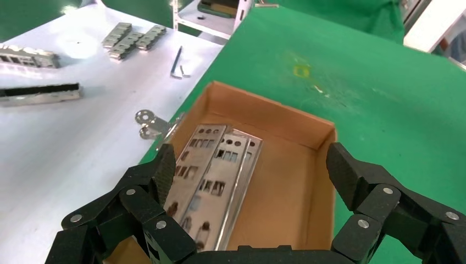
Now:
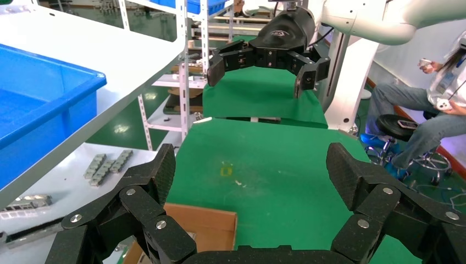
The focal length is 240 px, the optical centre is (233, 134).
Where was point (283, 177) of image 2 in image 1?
[381, 96]
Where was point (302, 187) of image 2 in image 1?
[407, 113]
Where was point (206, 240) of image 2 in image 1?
[276, 153]
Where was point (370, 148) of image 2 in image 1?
hidden
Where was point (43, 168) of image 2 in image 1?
out of view
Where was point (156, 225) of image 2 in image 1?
on the gripper
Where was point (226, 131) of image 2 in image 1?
[299, 24]
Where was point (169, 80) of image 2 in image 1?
out of view
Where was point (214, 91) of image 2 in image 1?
out of view
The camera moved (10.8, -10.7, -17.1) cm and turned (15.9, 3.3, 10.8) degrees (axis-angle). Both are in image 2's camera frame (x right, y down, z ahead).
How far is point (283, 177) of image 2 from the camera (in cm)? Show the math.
In image 1: (381, 96)
Lens distortion: small
Corrected for the turn = (381, 96) rotated by (-15.9, -3.3, -10.8) degrees = (357, 138)
Parallax in x = 357 - 283 = 74 px
Pixels from centre = 357 - 233 = 124 px
Depth = (focal length * move right - pixels from centre * move ahead) / parallax = (240 * 10.8 - 124 * (-17.1)) / 74 = (2592 - (-2120.4)) / 74 = 4712.4 / 74 = 63.7 cm
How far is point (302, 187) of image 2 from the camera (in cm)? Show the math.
In image 1: (407, 113)
Lens distortion: small
Corrected for the turn = (407, 113) rotated by (-15.9, -3.3, -10.8) degrees = (386, 149)
Parallax in x = 386 - 302 = 84 px
Pixels from centre = 386 - 233 = 153 px
Depth = (focal length * move right - pixels from centre * move ahead) / parallax = (240 * 10.8 - 153 * (-17.1)) / 84 = (2592 - (-2616.3)) / 84 = 5208.3 / 84 = 62.0 cm
